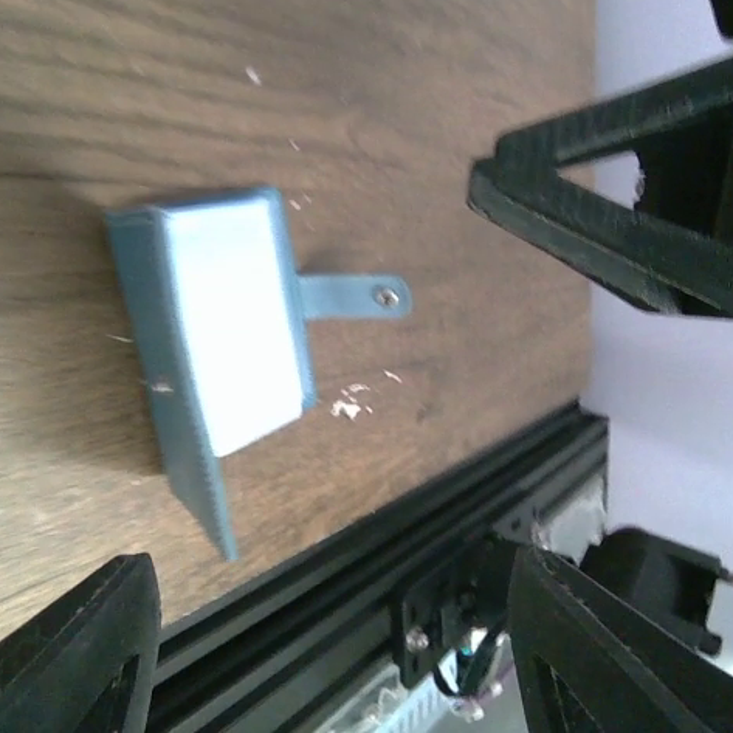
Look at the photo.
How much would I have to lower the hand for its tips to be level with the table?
About 0.147 m

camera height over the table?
About 0.206 m

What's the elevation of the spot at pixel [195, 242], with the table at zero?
About 0.017 m

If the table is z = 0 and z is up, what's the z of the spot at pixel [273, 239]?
About 0.017 m

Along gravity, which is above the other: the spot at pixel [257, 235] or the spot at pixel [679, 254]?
The spot at pixel [679, 254]

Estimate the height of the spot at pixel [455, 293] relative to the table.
About 0.000 m

